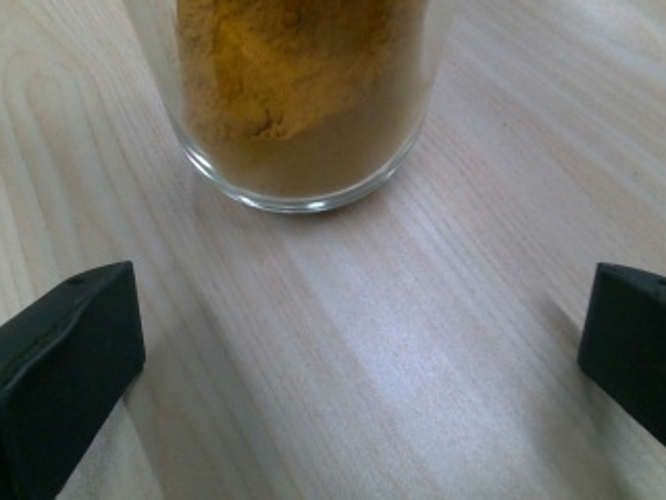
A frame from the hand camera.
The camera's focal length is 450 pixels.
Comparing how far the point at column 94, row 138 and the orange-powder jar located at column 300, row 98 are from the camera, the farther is the point at column 94, row 138.
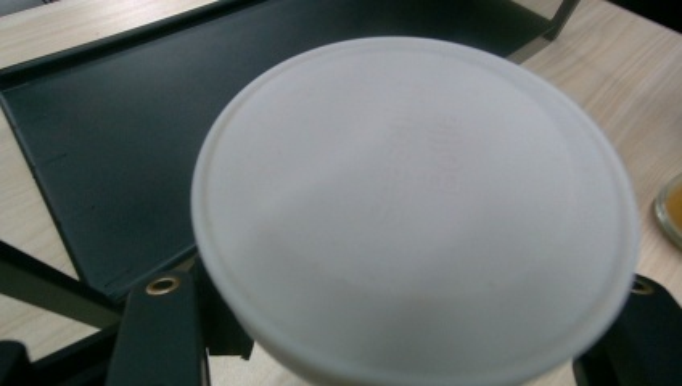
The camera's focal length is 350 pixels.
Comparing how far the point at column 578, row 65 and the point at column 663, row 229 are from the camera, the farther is the point at column 578, row 65.
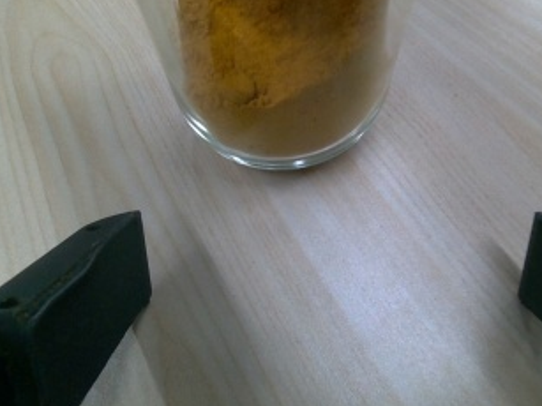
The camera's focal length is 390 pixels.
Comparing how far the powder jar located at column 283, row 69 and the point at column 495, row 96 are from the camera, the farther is the point at column 495, row 96.
